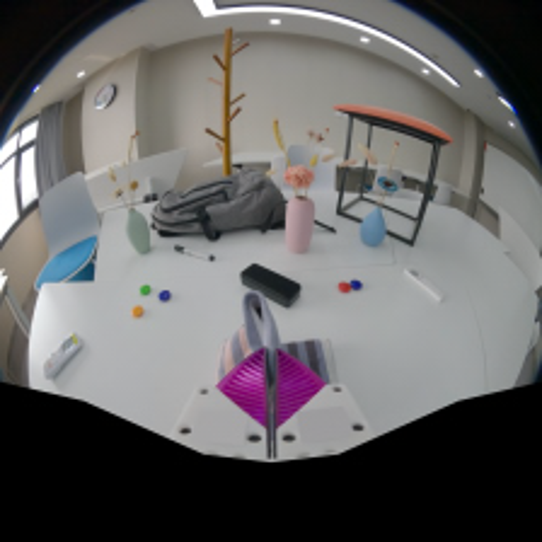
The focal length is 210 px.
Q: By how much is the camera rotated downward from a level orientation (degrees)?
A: 38
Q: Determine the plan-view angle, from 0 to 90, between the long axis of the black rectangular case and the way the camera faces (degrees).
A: 55
